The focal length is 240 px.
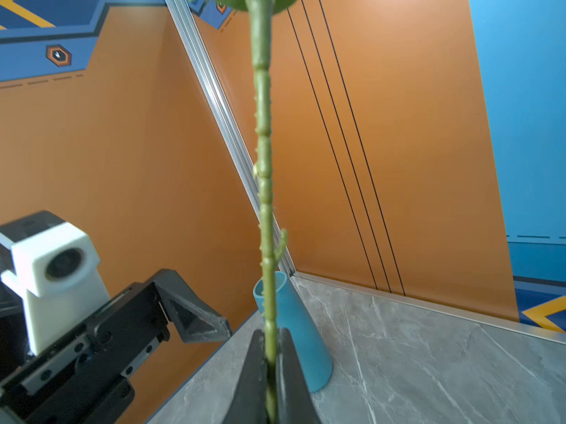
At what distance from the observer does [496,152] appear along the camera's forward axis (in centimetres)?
38.1

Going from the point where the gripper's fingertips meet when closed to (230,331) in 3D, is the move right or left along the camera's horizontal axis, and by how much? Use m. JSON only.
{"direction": "left", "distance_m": 0.036}

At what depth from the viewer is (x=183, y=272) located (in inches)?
26.85

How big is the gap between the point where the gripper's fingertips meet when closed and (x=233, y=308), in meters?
0.749

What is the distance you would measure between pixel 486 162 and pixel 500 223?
0.346 ft

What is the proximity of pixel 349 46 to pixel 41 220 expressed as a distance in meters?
0.504

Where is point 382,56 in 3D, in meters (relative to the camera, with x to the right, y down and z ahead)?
(0.172, -0.256, 0.419)

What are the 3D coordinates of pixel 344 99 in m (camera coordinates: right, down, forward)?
(0.127, -0.220, 0.497)

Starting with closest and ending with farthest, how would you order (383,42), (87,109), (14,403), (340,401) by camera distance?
(14,403)
(383,42)
(340,401)
(87,109)

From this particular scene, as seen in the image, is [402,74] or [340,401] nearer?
[402,74]

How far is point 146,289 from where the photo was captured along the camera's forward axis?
0.663ft

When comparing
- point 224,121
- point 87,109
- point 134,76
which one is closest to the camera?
point 87,109

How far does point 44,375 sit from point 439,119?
548 mm

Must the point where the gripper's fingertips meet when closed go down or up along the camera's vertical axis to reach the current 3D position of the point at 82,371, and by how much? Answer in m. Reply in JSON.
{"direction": "down", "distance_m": 0.058}

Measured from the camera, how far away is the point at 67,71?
1.687 ft

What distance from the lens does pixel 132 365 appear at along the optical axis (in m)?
0.199

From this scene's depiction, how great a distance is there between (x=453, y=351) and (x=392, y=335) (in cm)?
10.3

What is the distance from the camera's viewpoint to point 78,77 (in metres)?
0.527

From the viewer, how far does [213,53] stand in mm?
684

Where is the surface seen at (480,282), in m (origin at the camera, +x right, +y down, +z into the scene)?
(0.383, 0.128, 0.486)

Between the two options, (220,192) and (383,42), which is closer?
(383,42)

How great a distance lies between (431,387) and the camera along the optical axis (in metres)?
0.411

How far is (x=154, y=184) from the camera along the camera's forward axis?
0.633 meters

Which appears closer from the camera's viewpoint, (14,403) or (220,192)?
(14,403)

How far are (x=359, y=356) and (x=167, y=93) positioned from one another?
784 millimetres

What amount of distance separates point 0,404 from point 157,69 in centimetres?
72.5

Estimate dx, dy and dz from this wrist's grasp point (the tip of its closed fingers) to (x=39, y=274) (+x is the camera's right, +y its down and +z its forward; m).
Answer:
(-0.130, -0.015, 0.031)
